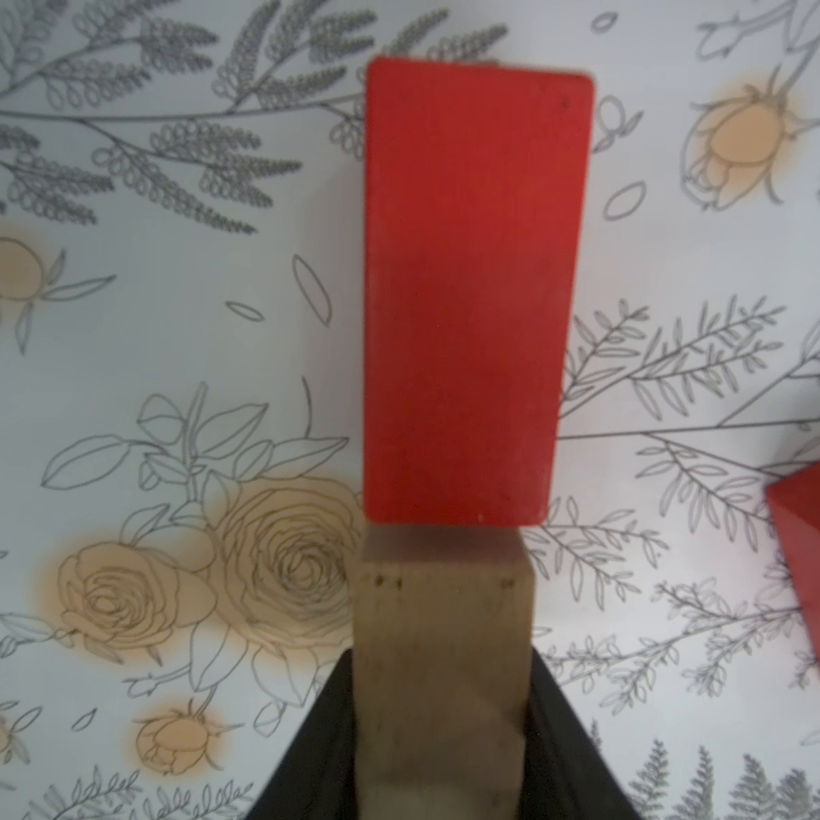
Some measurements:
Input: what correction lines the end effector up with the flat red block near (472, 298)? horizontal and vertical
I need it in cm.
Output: right 1cm and up 7cm
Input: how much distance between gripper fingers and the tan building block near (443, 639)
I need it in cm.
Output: about 3cm
